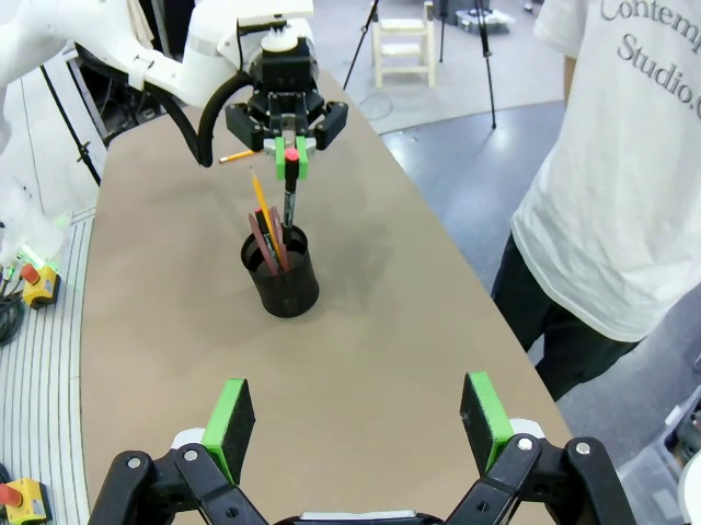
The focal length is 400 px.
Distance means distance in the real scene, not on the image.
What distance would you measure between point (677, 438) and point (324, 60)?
10.863 ft

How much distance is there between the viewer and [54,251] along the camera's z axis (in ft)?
2.641

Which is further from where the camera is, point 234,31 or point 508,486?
point 234,31

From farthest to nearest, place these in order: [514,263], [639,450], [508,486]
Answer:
[639,450]
[514,263]
[508,486]

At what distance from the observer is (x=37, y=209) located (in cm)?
75.9

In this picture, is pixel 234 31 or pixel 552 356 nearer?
pixel 234 31

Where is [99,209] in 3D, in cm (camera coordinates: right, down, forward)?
(-52.4, -13.3, 70.7)

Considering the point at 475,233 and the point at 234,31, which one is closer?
the point at 234,31

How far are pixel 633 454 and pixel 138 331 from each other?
1.621m

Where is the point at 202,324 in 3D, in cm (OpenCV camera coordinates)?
(-20.9, 7.2, 53.1)

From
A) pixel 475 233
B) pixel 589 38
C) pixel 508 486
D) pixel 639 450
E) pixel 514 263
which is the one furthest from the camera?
pixel 475 233

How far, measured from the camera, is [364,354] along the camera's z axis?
1.603 ft

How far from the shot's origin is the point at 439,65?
2881mm

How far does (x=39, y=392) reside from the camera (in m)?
0.612

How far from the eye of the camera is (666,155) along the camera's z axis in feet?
1.094

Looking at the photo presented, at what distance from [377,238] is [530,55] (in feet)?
11.593

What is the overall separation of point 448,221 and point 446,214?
45 mm

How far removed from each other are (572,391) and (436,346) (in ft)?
3.851

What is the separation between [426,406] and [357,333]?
129mm

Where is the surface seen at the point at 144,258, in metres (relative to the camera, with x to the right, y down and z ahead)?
(-0.350, -0.025, 0.613)

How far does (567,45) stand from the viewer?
43.4 centimetres

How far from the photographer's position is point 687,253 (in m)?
0.386

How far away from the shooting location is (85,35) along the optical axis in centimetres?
36.8
